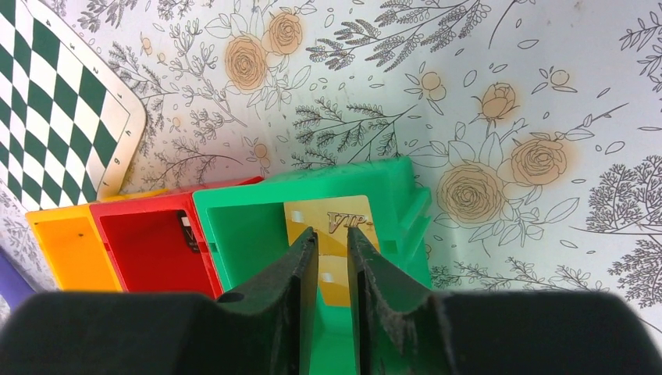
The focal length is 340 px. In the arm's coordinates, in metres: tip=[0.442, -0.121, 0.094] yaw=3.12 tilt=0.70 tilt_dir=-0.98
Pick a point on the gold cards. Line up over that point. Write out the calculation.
Gold cards: at (336, 219)
Spot straight below the gripper: (392, 180)
Gap right in the image: about -0.031 m
Gap up in the image: about -0.026 m
Image right, in the arm's axes = (cos(yaw), sin(yaw)) = (cos(3.12), sin(3.12)) = (-1.000, 0.022)
Image up, in the arm's axes = (-sin(yaw), cos(yaw)) = (-0.022, -1.000)
Move = gap right * image right + gap up * image up = -0.031 * (-1.000, 0.022) + (-0.026) * (-0.022, -1.000) = (0.032, 0.025) m
Goal = tip + move = (0.442, -0.121) + (0.032, 0.025) = (0.474, -0.096) m
Length of the move = sqrt(0.032^2 + 0.025^2) = 0.041 m
Lined up before the move (within 0.02 m)? 0.041 >= 0.02, so no
